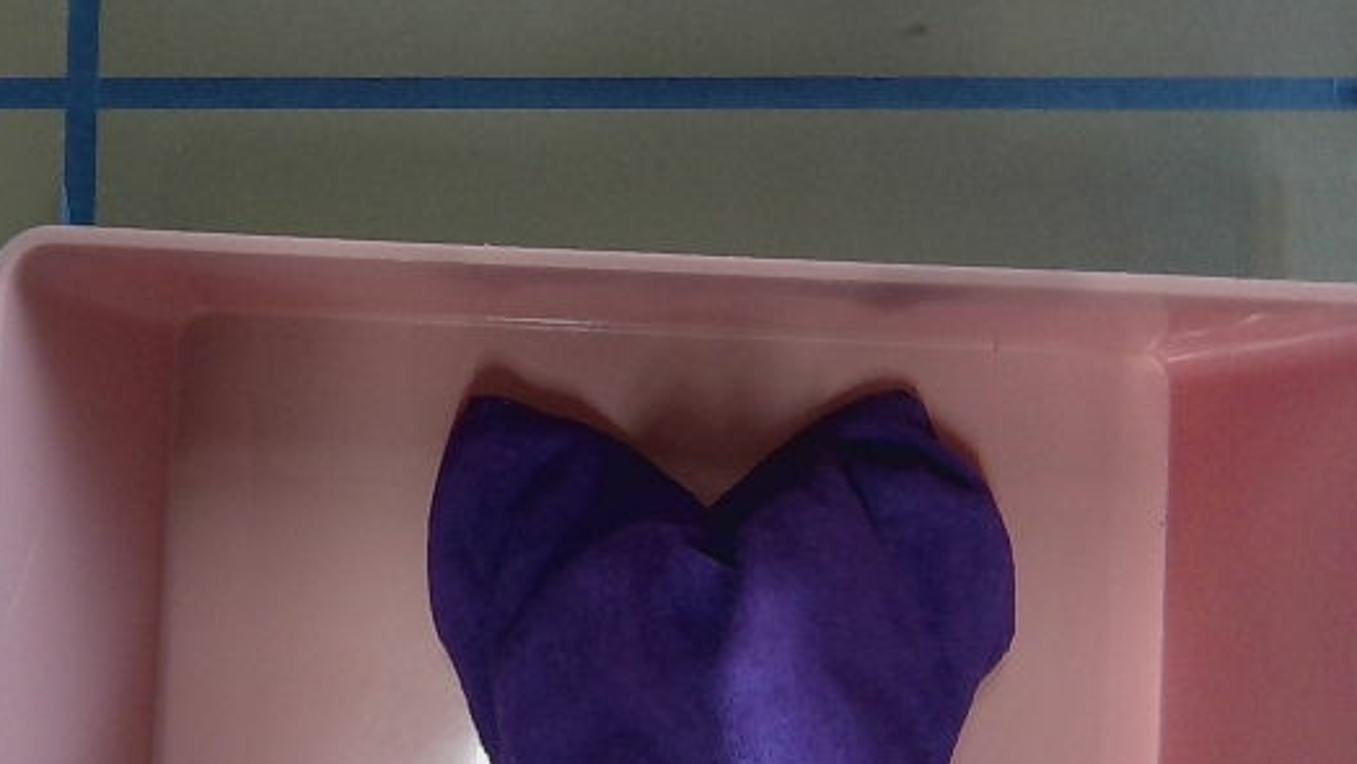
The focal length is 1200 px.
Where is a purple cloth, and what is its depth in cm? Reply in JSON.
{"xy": [721, 692], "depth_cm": 28.0}
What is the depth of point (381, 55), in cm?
37.7
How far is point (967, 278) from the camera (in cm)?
27.0
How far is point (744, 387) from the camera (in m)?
0.368
